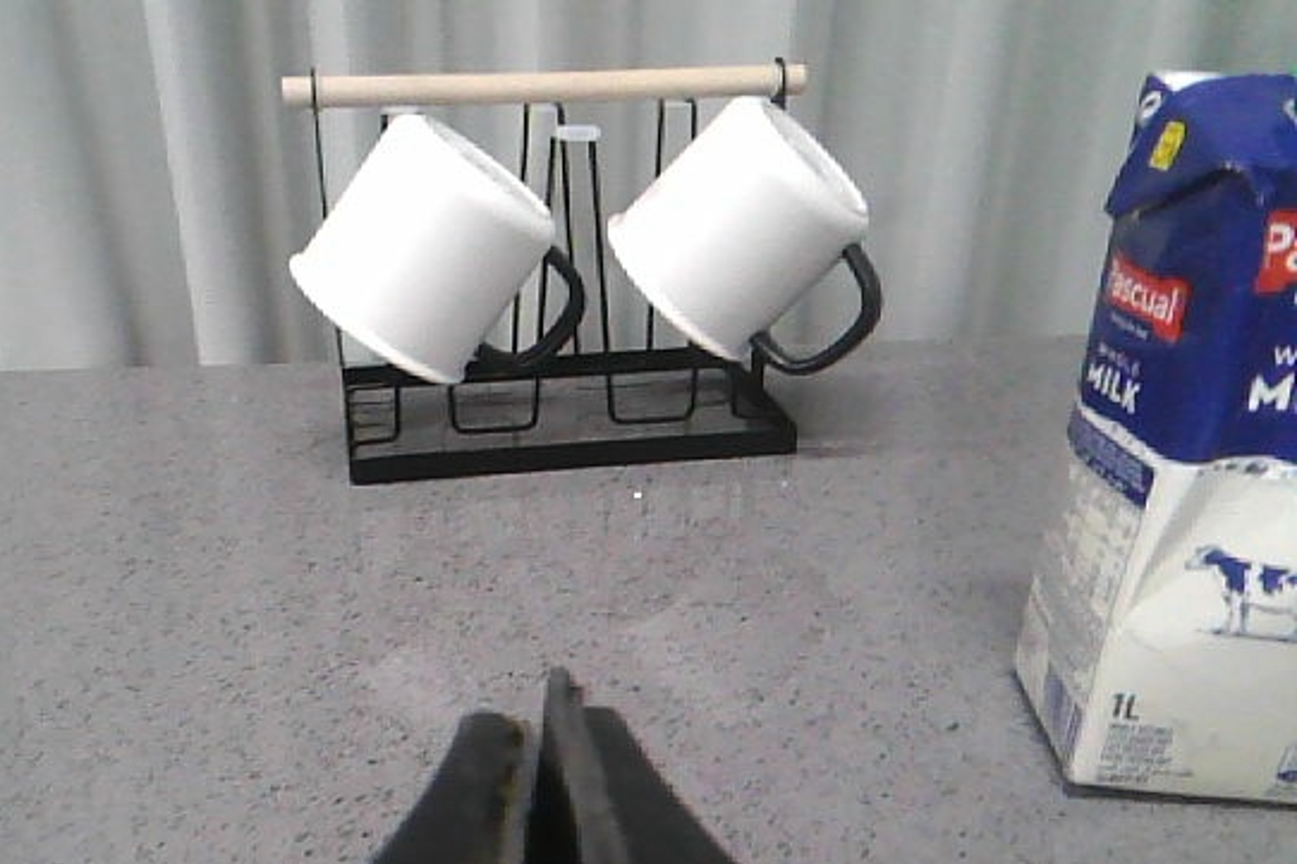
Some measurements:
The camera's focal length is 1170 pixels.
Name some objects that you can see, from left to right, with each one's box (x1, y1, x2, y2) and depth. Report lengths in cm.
- white mug: [290, 112, 584, 383], 49.2 cm
- black metal dish rack: [335, 98, 797, 486], 63.9 cm
- white mug: [608, 98, 881, 373], 50.9 cm
- blue white milk carton: [1015, 74, 1297, 802], 33.7 cm

